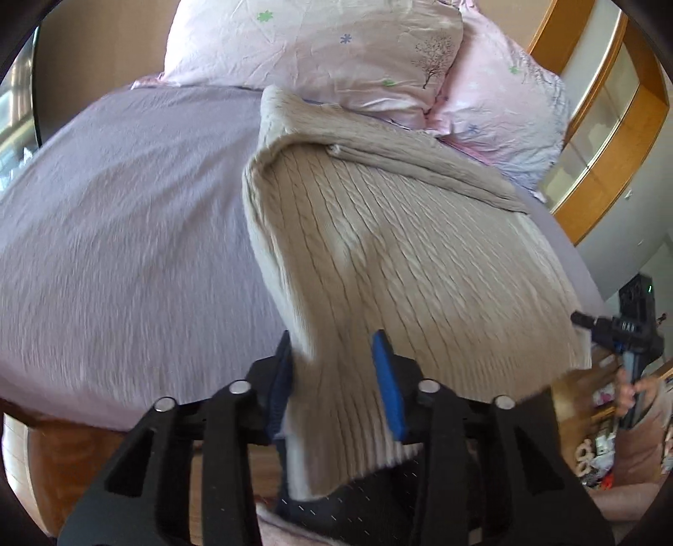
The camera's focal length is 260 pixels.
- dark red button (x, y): not visible
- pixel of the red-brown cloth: can't see any red-brown cloth
- lilac bed sheet position in the image: 125,235
